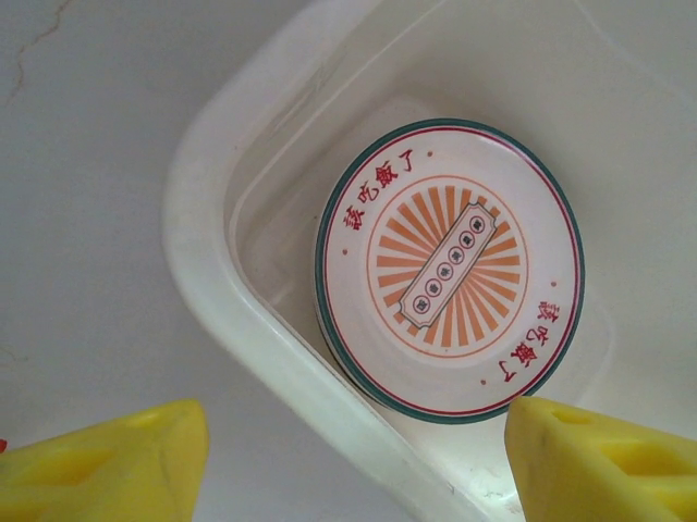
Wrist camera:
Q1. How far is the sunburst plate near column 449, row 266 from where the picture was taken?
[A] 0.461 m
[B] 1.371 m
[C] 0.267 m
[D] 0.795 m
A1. [C]

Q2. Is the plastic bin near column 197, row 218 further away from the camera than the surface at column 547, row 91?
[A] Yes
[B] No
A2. [B]

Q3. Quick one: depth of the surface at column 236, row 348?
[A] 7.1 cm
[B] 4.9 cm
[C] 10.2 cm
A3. [C]

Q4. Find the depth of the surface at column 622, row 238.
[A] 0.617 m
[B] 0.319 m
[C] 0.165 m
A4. [B]

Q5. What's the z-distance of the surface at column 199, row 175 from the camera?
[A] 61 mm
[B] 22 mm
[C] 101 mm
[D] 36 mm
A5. [C]

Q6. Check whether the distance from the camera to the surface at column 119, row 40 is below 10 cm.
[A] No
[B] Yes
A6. [A]

